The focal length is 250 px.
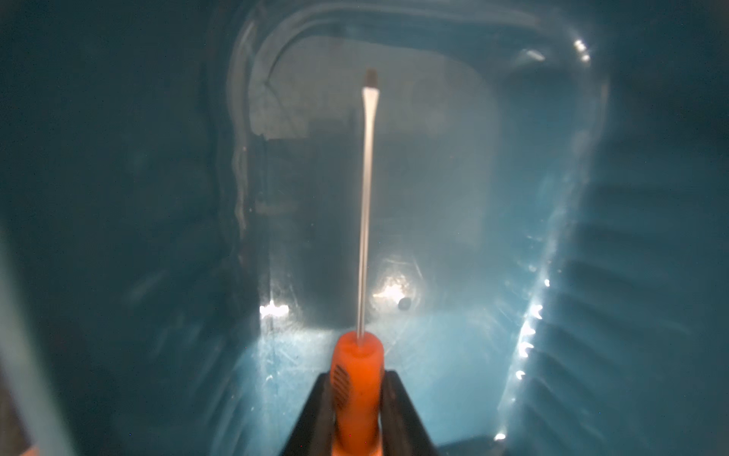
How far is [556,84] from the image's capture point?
88 mm

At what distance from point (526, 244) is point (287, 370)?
0.410 feet

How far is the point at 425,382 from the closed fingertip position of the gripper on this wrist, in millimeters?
64

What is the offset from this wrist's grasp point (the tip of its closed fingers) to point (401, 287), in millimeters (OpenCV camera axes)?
(19, -26, 23)

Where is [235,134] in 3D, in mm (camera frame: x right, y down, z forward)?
(-42, -30, 86)

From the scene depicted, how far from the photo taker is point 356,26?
80mm

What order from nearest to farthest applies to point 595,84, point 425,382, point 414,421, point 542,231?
point 414,421, point 595,84, point 542,231, point 425,382

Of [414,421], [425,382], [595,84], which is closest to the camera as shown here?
[414,421]

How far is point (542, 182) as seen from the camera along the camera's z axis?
10.0 centimetres

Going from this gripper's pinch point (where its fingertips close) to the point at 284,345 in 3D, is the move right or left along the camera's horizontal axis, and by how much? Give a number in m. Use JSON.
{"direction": "left", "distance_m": 0.037}

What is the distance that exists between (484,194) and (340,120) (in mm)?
61

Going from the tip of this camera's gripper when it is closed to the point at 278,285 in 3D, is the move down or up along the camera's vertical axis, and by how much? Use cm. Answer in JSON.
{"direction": "up", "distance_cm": 2.7}

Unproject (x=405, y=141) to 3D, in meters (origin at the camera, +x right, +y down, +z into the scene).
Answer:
(0.016, -0.030, 0.092)

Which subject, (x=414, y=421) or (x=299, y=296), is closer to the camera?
(x=414, y=421)

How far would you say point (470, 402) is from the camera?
0.149 meters

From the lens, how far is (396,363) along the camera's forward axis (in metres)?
0.134

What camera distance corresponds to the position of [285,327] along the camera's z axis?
12.1cm

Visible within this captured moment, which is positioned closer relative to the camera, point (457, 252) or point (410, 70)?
point (410, 70)

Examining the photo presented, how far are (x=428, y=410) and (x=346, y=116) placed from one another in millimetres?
152

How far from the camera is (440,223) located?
10.5cm

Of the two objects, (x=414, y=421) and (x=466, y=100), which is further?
(x=466, y=100)

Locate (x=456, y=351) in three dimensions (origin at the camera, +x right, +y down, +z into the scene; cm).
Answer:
(5.1, 6.0, 13.5)

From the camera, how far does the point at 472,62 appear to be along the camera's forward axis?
0.085 m

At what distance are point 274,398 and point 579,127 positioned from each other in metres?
0.175

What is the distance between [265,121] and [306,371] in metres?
0.110

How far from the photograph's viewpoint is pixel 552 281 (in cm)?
11.8
